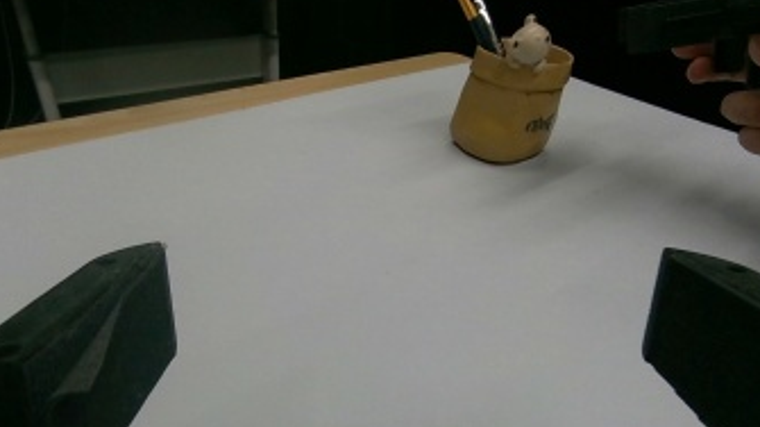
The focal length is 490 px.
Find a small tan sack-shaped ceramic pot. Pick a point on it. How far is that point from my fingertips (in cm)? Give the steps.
Where the fingertips would meet: pixel (401, 271), depth ≈ 11.4 cm
Small tan sack-shaped ceramic pot: pixel (507, 107), depth ≈ 36.0 cm
Ahead = object depth - fingertip depth = 36.0 - 11.4 = 24.6 cm
Right of the fingertips ≈ 9.9 cm
Down from the fingertips ≈ -10.4 cm
Total distance = sqrt(ahead^2 + right^2 + down^2) = sqrt(24.6^2 + 9.9^2 + (-10.4)^2) = 28.5 cm
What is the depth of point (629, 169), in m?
0.399
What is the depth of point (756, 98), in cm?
30.1
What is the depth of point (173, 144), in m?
0.375
